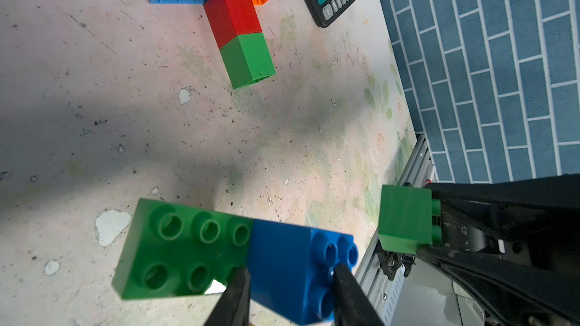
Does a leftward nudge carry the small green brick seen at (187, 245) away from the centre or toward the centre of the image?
Away from the centre.
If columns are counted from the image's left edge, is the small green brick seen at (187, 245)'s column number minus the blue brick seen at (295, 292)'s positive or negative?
Negative.
